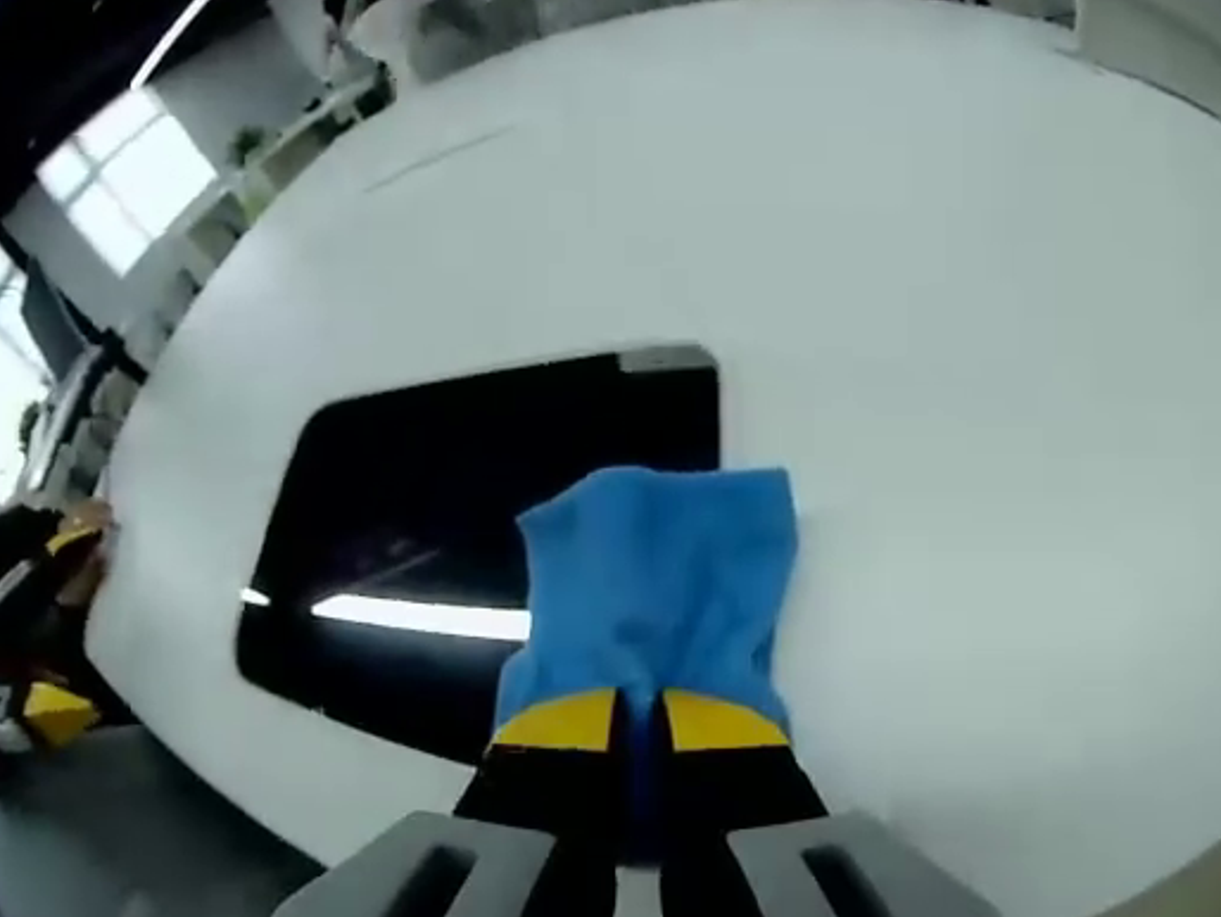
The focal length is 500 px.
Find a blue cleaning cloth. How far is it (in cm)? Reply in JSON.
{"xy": [659, 571], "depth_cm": 11.4}
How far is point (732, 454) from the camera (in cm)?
16.6
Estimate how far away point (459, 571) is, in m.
0.173
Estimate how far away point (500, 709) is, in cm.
12.4
